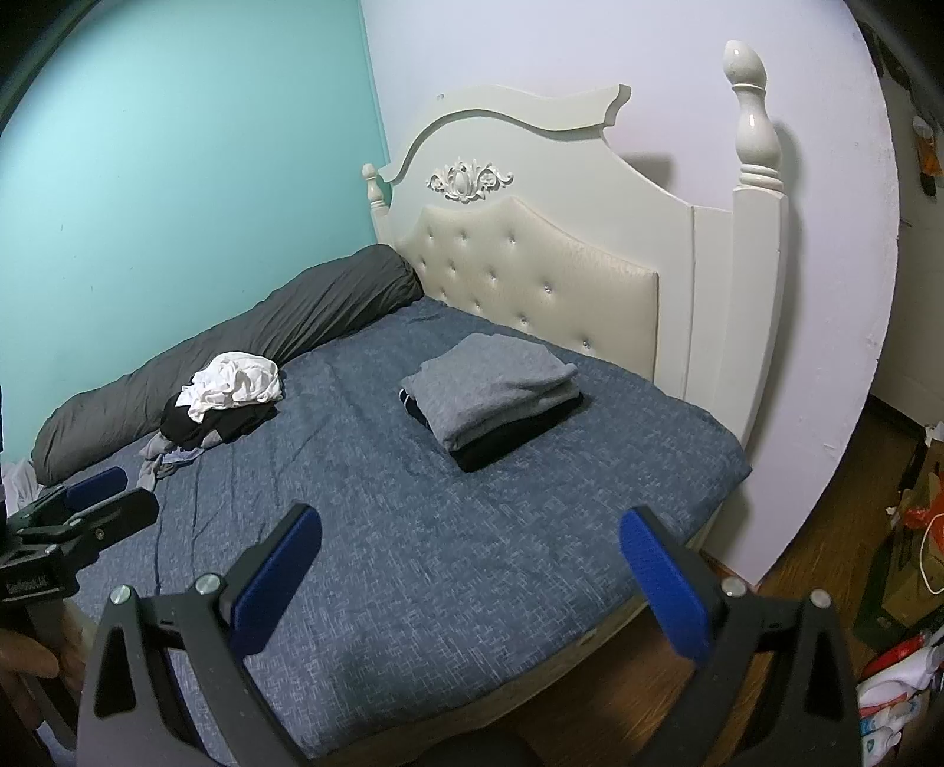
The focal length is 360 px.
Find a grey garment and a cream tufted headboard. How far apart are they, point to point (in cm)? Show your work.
Grey garment: pixel (489, 382), depth: about 52.3 cm
Cream tufted headboard: pixel (519, 219), depth: about 68.3 cm
Gap in the image plane: about 36.0 cm
Depth gap = 68.3 - 52.3 = 16.0 cm
Straight-line distance = sqrt(gap in the image plane^2 + depth gap^2) = sqrt(36.0^2 + 16.0^2) = 39.4 cm
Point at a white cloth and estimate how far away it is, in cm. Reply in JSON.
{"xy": [237, 379], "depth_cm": 82.5}
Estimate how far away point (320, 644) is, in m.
0.334
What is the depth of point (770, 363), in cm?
39.0
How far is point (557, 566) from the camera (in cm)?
37.4
